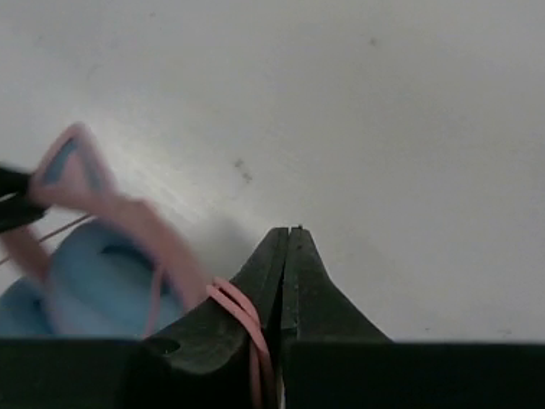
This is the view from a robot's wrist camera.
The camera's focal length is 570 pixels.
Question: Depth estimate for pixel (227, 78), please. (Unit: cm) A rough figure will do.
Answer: Close to 52cm.

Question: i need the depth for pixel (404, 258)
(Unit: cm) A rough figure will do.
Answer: It's 48cm away.

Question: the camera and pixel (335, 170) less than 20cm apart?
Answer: Nope

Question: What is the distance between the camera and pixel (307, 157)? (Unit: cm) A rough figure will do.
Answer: Maybe 50cm.

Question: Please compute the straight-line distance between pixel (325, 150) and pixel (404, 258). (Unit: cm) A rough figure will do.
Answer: It's about 12cm.

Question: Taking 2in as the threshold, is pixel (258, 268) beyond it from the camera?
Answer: Yep

